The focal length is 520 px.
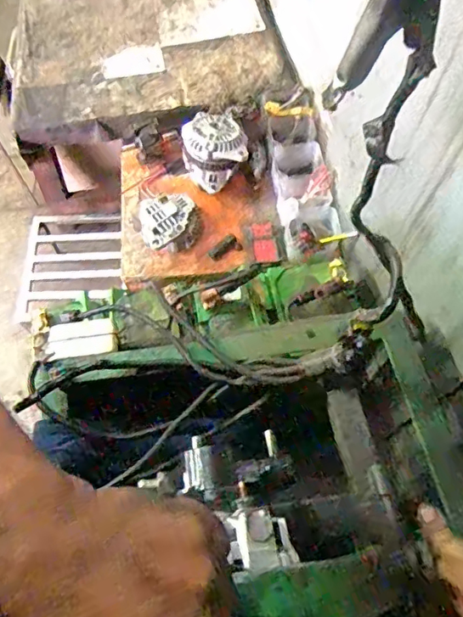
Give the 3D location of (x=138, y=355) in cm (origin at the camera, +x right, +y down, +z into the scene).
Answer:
(-13.4, 6.4, 74.6)

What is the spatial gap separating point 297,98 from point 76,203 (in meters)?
0.857

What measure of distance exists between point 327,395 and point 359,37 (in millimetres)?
530

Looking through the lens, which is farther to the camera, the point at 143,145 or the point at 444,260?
the point at 143,145

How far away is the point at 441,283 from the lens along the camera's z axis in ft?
2.523

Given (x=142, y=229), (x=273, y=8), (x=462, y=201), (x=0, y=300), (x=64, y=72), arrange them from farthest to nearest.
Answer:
(x=0, y=300) → (x=273, y=8) → (x=64, y=72) → (x=142, y=229) → (x=462, y=201)

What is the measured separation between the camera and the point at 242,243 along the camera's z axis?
116.9 centimetres

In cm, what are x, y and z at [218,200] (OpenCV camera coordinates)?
(-3.1, -25.7, 120.4)

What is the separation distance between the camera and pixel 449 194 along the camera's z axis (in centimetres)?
69.4

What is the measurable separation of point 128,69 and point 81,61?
0.654 ft

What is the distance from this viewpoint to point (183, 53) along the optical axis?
1311 millimetres

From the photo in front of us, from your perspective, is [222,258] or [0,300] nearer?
[222,258]

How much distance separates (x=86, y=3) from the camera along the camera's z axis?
137.5cm

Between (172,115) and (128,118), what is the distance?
116 mm

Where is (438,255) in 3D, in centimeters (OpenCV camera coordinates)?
(28.4, -7.8, 75.2)

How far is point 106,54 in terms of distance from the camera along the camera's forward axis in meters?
1.381

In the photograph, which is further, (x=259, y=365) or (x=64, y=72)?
(x=64, y=72)

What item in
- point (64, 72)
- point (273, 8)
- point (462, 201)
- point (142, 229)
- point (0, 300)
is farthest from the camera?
point (0, 300)

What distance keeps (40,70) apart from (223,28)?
1.732 feet

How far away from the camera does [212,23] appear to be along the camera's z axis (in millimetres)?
1364

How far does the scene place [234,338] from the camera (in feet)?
2.522

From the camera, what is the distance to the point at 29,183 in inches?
67.31

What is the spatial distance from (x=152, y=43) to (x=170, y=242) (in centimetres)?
63.8
